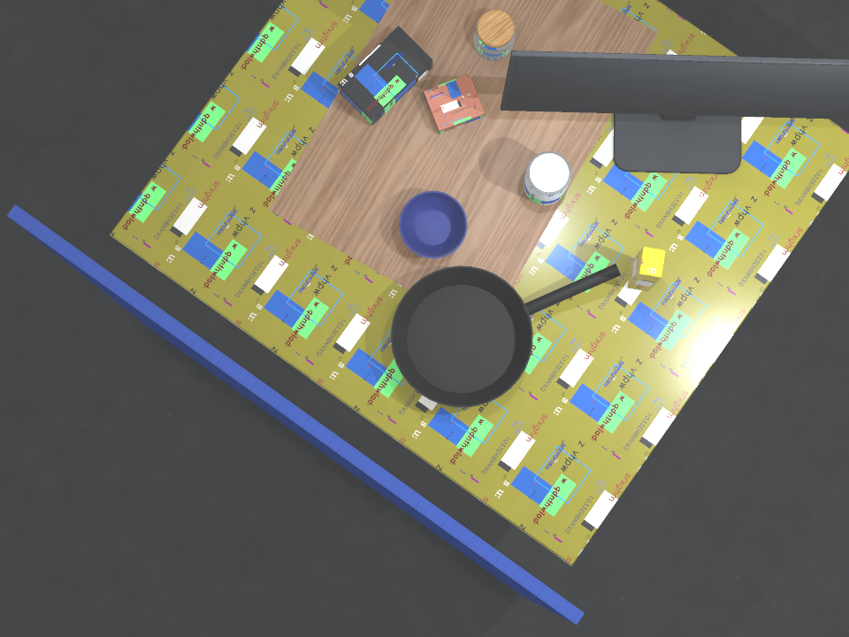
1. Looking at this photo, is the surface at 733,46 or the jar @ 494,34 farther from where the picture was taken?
The more distant is the surface at 733,46.
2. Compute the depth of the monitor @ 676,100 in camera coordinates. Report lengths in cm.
It's roughly 322 centimetres from the lens.
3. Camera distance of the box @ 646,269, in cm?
Approximately 322 centimetres.
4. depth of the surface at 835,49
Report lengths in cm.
The depth is 435 centimetres.
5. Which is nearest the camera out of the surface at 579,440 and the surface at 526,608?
The surface at 579,440.
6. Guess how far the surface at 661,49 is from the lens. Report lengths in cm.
I'd estimate 345 centimetres.
